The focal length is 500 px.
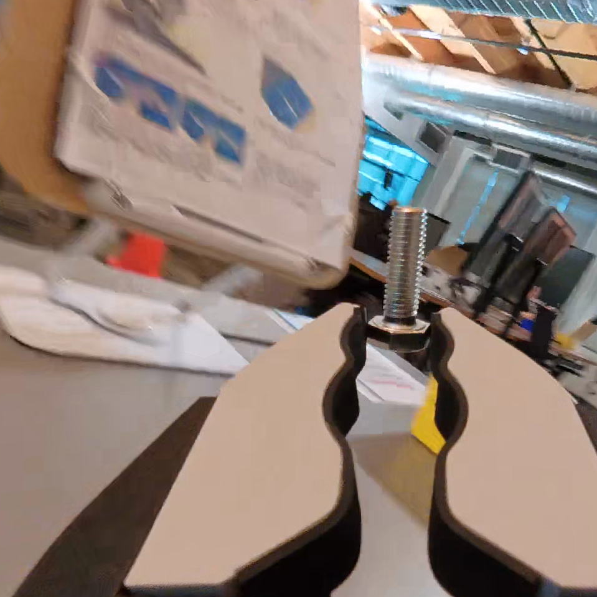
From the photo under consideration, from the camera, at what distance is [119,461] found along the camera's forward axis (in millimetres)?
343

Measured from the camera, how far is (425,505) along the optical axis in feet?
1.424

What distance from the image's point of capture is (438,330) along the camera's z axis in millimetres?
113

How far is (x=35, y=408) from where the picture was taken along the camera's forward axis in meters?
0.367

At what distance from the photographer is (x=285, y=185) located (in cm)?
51.4

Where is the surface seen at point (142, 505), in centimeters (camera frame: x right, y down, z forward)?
(-2.2, 3.1, 7.7)

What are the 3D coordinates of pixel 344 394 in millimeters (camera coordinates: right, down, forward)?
(11, 20, 101)

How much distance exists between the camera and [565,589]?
54 millimetres

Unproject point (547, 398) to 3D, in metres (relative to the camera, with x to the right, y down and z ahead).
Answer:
(0.047, 0.019, 0.085)

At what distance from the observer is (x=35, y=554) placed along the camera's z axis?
0.827 ft

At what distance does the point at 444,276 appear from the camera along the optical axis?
3.497 m

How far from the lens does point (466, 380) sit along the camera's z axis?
0.306 ft
